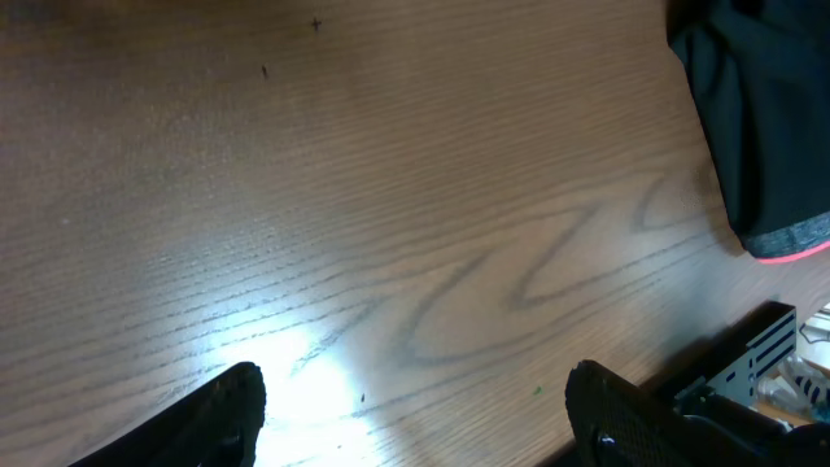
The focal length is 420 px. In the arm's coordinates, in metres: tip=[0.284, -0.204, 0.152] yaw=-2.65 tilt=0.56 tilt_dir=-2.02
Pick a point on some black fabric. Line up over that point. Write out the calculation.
Black fabric: at (750, 44)
Where the gripper would land: (285, 257)
Offset right in the picture ~ 0.369 m
Offset up in the picture ~ 0.158 m
Picture right, in the arm's axes = (cos(yaw), sin(yaw)) = (cos(-2.65), sin(-2.65)) = (-0.882, -0.472)
Picture up, in the arm's axes = (-sin(yaw), cos(yaw)) = (0.472, -0.882)
Move = offset right * picture right + offset up * picture up = 0.369 * (-0.882, -0.472) + 0.158 * (0.472, -0.882) = (-0.251, -0.314) m
Target = tip + move = (0.284, -0.204) + (-0.251, -0.314) = (0.033, -0.518) m
Distance to move = sqrt((-0.251)**2 + (-0.314)**2) = 0.402 m
Lined up already (within 0.02 m)? 0.402 >= 0.02, so no
